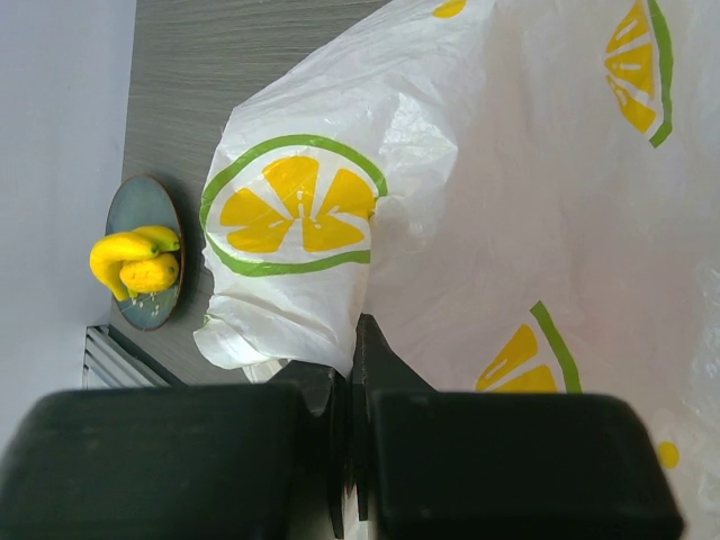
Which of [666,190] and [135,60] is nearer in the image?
[666,190]

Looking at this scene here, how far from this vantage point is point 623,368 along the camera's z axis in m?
0.247

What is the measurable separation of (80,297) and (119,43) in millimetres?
415

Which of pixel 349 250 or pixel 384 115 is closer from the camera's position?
pixel 349 250

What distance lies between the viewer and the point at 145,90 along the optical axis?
61.2 cm

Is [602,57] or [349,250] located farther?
[602,57]

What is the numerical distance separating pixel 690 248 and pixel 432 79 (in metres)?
0.187

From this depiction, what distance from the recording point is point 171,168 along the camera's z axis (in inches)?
22.87

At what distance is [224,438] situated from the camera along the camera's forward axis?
0.032 metres

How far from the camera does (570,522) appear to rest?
0.029 meters

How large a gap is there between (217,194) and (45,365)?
0.800m

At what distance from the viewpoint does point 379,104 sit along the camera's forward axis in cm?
15.0

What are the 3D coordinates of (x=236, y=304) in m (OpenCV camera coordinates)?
(-0.032, 0.009, 0.112)

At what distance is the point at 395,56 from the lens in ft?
0.513

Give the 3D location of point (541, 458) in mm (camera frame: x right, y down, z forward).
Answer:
(13, 13, 31)

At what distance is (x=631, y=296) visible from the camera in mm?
250

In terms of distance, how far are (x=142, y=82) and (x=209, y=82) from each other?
16.5 centimetres
